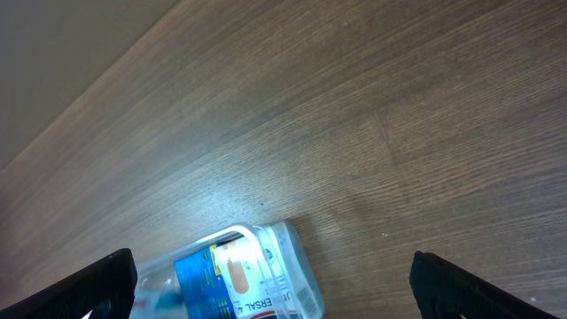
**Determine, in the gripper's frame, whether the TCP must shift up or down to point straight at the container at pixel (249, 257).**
Down

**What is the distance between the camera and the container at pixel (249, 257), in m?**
0.294 metres

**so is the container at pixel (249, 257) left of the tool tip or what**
Yep

